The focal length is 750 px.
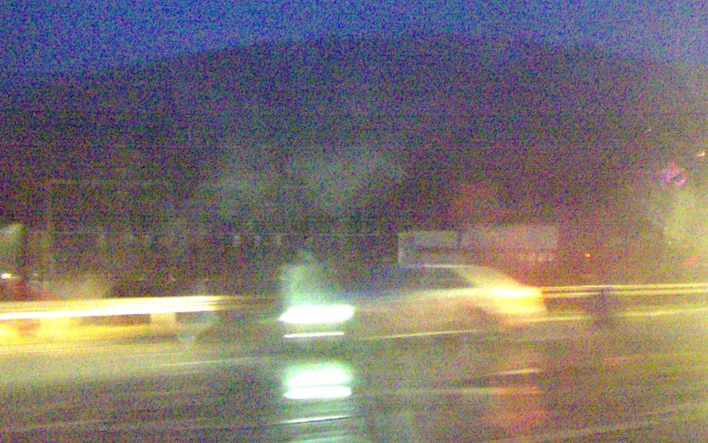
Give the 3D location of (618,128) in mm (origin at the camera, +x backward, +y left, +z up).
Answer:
(-10199, -3694, 1254)

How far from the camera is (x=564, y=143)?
34.0 feet

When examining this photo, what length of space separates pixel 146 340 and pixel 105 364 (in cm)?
473

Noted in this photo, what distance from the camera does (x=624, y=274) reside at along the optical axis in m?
10.0

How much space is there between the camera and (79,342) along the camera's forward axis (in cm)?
1464

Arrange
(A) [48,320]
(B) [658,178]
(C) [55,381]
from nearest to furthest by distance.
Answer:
(C) [55,381]
(B) [658,178]
(A) [48,320]

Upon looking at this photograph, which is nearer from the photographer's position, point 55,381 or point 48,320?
point 55,381

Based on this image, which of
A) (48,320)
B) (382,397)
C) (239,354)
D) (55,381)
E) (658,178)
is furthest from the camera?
(48,320)

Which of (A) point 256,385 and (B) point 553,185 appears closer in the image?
(A) point 256,385

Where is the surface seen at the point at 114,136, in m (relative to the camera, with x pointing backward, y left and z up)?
(-30.70, 9.34, 3.18)

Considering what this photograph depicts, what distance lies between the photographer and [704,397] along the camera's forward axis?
7.81m

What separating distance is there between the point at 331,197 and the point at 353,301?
501 centimetres

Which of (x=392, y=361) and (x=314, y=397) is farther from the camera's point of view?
(x=392, y=361)

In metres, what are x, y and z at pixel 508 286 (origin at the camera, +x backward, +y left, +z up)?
(-13.92, -2.94, -1.19)

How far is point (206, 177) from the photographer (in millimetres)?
68219

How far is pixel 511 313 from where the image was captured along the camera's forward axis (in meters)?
13.9

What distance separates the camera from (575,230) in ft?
34.0

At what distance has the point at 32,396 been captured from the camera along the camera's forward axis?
27.3 ft

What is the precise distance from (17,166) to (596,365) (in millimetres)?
33768

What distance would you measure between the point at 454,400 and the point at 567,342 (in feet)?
10.3

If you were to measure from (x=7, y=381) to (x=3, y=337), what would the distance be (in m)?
5.29

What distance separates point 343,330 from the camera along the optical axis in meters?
12.7

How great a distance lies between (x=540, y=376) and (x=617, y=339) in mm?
1463
